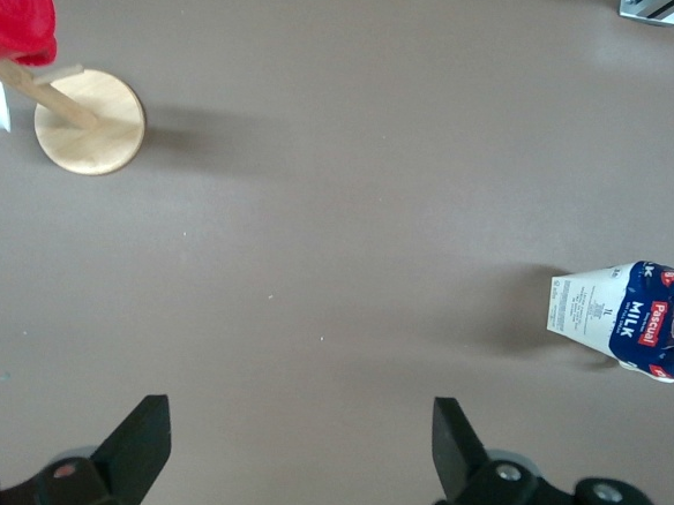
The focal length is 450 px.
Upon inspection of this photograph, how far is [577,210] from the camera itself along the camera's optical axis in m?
0.593

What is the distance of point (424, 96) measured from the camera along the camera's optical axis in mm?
573

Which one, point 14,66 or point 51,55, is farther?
point 14,66

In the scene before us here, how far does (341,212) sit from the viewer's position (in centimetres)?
56.5

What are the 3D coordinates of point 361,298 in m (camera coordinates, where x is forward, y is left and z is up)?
(0.569, -0.031, -0.058)

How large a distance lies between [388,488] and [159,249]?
1.382 feet

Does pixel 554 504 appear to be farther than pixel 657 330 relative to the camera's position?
No

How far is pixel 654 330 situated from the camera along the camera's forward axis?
0.436 m

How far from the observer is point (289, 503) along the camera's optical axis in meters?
0.564

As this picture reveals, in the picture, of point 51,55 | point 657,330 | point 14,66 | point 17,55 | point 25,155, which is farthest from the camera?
point 25,155

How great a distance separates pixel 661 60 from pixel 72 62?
2.491 feet

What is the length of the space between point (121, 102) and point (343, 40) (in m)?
0.282

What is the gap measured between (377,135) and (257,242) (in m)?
0.203

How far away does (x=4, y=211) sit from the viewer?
0.529 metres

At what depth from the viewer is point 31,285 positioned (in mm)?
533

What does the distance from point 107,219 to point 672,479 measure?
2.682 feet

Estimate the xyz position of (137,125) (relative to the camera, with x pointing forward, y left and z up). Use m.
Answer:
(0.532, 0.240, 0.154)

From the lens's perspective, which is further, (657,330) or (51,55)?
(657,330)

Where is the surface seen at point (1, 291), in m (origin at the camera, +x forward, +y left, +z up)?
(0.530, 0.406, -0.047)

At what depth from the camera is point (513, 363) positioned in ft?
1.929

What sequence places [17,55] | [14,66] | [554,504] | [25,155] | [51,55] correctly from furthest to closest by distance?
[25,155], [14,66], [51,55], [17,55], [554,504]

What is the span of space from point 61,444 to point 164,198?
1.076 feet

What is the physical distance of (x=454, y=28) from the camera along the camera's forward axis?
1.890ft
